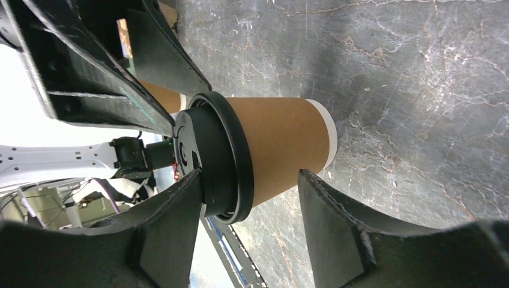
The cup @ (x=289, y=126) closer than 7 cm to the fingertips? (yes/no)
Yes

